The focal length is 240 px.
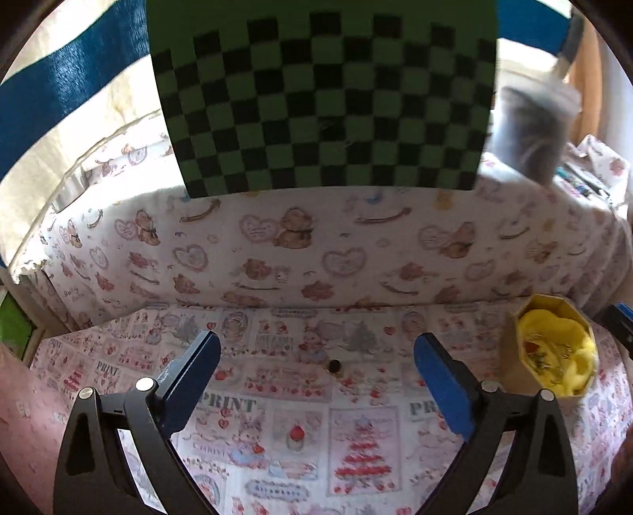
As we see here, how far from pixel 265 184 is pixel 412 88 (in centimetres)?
9.0

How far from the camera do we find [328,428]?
0.153 meters

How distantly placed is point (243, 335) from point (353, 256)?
125 millimetres

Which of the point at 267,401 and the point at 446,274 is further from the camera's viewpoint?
the point at 446,274

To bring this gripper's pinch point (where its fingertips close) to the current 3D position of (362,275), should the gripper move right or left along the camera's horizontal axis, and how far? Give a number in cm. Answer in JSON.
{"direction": "right", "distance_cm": 4.0}

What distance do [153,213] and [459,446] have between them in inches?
12.07

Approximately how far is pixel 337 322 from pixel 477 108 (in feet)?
0.665

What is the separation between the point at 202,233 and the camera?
17.4 centimetres

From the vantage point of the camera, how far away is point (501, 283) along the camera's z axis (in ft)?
0.679

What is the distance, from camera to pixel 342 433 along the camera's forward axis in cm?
14.9

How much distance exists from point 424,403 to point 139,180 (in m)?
0.314

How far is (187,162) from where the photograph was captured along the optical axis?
0.112m

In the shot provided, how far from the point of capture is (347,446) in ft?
0.463

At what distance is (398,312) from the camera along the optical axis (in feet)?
0.740

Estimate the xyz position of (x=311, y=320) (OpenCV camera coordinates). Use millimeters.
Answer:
(-3, 53, 226)

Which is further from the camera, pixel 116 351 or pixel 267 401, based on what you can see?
pixel 116 351

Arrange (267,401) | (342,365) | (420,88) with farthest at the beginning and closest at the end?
(342,365) > (267,401) > (420,88)

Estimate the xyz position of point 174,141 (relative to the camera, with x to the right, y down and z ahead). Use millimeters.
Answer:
(-75, -66, 102)

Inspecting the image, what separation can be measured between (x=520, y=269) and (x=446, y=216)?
13.6 cm

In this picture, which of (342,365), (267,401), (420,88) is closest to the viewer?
(420,88)

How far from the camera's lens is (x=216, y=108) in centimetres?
9.2

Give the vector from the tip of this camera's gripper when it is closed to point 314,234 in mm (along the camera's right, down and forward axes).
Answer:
(0, -56, 44)

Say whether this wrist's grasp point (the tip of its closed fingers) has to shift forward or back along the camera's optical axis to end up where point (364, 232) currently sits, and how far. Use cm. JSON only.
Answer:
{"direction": "forward", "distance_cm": 4.2}

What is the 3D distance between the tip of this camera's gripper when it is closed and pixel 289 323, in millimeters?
98

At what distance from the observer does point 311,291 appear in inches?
8.65

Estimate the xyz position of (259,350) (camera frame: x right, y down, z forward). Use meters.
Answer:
(-0.049, 0.076, 0.203)
